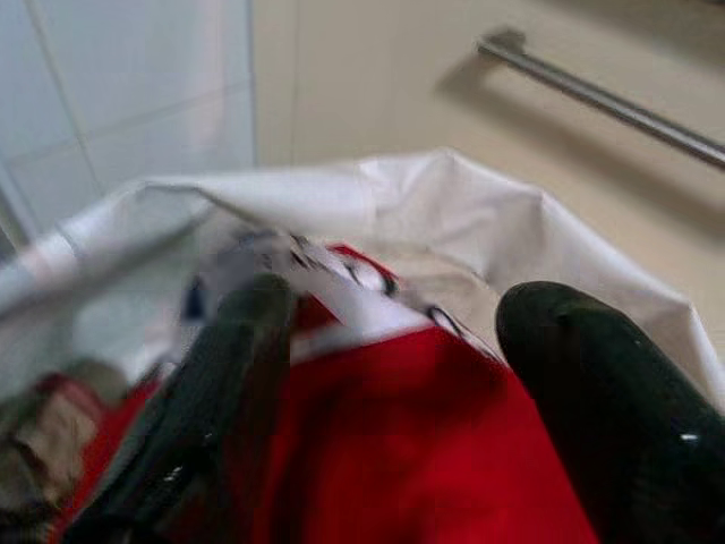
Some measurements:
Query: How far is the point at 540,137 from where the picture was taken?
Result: The point at 540,137 sits about 0.234 meters away.
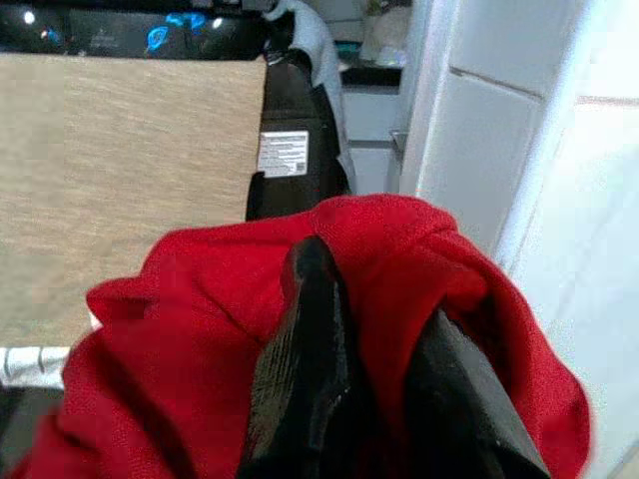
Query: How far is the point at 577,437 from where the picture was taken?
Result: The point at 577,437 sits about 0.090 meters away.
